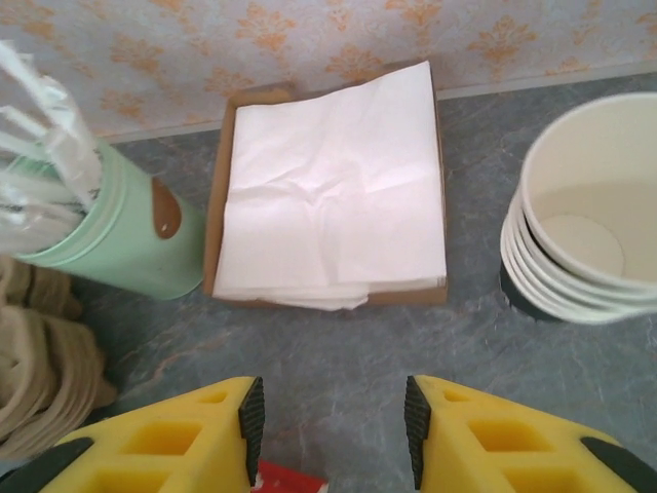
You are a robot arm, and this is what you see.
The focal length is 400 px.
[INFO] the surface at x=160, y=319 behind the surface at x=562, y=346 (depth): 9.8 centimeters
[INFO] further back: the surface at x=122, y=78 or the surface at x=634, y=331: the surface at x=122, y=78
[INFO] distance camera to the surface at x=65, y=247: 27.9 centimeters
[INFO] the surface at x=278, y=156 distance from viewpoint: 39.3 centimeters
[INFO] direct distance the surface at x=160, y=319–the surface at x=122, y=78: 26.9 centimeters
[INFO] the surface at x=355, y=173 z distance from camera: 36.4 centimeters
